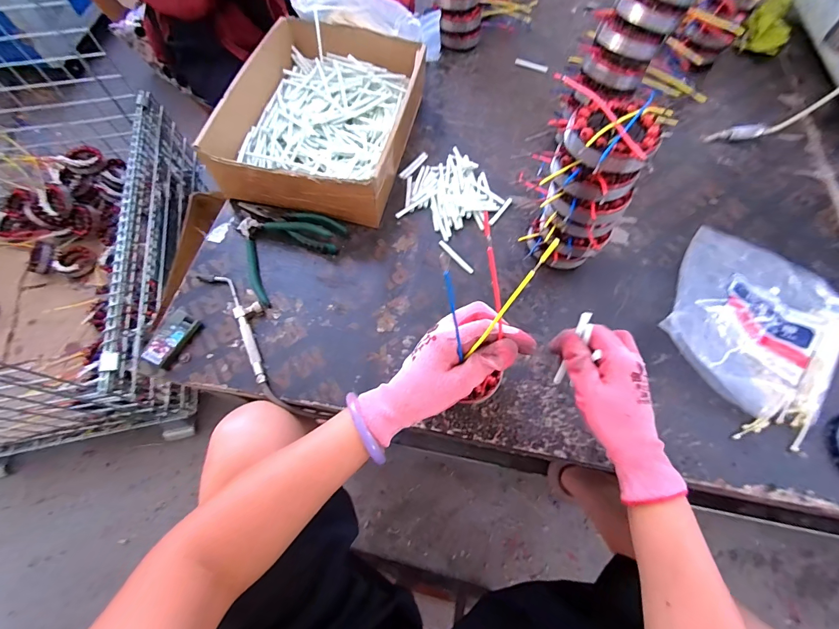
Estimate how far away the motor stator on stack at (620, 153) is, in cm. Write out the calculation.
Edges: (561, 138), (662, 138)
Actual size ≈ 10.1 cm
Size in the image = 662 - 561 = 101 px
Focal length ≈ 370 px
Distance from the camera = focal length * actual size / size in the image = 370 * 10.1 / 101 = 37.0 cm
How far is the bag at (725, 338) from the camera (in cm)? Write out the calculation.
Edges: (695, 233), (838, 321)
Actual size ≈ 20.9 cm
Size in the image = sqrt((838 - 695)^2 + (321 - 233)^2) = 168 px
Distance from the camera = focal length * actual size / size in the image = 370 * 20.9 / 168 = 46.0 cm
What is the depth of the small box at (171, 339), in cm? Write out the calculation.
Edges: (189, 316), (149, 366)
Actual size ≈ 7.7 cm
Size in the image = sqrt((189 - 149)^2 + (366 - 316)^2) = 64 px
Distance from the camera = focal length * actual size / size in the image = 370 * 7.7 / 64 = 44.5 cm
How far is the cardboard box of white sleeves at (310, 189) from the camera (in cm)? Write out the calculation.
Edges: (211, 113), (404, 153)
Actual size ≈ 30.4 cm
Size in the image = sqrt((404 - 211)^2 + (153 - 113)^2) = 197 px
Distance from the camera = focal length * actual size / size in the image = 370 * 30.4 / 197 = 57.1 cm
